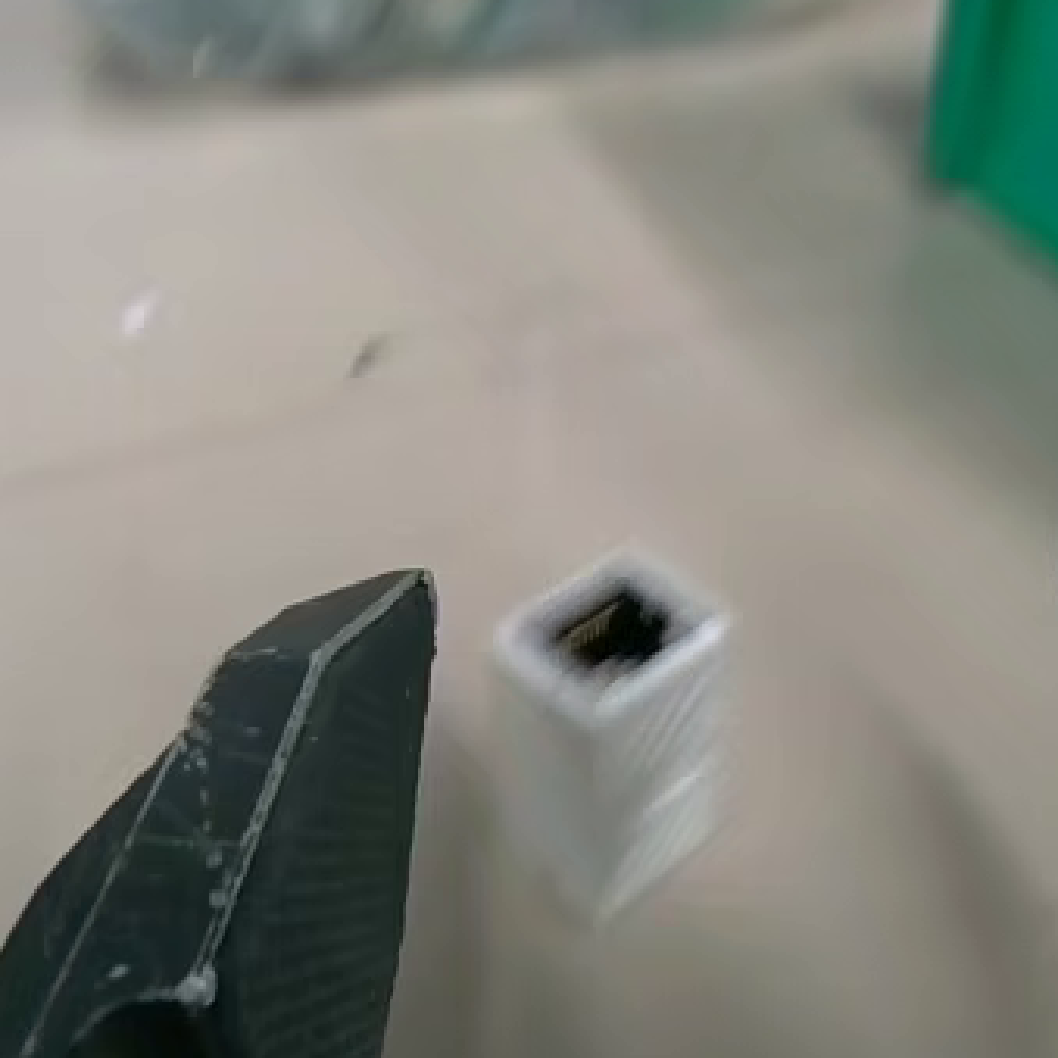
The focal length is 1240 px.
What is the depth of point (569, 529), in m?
0.185
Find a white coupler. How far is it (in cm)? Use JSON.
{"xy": [613, 728], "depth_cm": 11.1}
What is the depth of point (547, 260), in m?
0.247
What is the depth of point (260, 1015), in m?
0.061
